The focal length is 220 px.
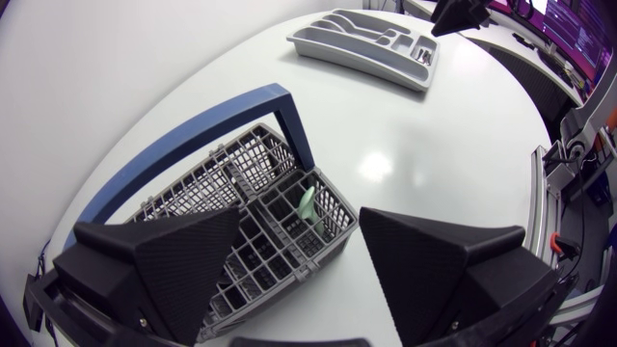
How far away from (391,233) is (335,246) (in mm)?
86

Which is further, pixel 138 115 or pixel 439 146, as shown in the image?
pixel 138 115

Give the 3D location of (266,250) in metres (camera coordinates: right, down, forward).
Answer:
(-0.026, 0.074, 0.161)

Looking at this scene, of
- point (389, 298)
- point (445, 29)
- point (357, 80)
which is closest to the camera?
point (389, 298)

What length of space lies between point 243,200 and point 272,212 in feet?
0.097

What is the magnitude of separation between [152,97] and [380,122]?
23.00 inches

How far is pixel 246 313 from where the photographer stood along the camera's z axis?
132mm

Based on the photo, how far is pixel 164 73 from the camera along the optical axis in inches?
19.52

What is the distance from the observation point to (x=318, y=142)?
36.1 cm

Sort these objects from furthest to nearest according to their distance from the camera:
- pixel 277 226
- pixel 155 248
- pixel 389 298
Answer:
1. pixel 277 226
2. pixel 389 298
3. pixel 155 248

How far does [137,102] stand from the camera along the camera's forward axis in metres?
0.466

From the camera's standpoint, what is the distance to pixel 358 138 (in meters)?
0.355

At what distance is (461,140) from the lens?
1.069ft

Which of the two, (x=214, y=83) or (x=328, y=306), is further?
(x=214, y=83)

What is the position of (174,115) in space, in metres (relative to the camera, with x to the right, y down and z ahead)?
(-0.303, -0.102, 0.461)

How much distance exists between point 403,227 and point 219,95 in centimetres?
49.4

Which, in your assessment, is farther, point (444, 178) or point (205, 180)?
point (444, 178)

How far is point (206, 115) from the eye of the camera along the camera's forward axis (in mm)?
107

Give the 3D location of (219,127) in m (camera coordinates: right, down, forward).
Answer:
(-0.040, -0.015, 0.103)

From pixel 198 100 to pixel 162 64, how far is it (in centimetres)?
17.7

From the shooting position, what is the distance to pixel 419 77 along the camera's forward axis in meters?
0.430

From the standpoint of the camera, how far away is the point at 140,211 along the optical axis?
18.5 centimetres

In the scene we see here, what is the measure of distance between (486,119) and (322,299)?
480mm
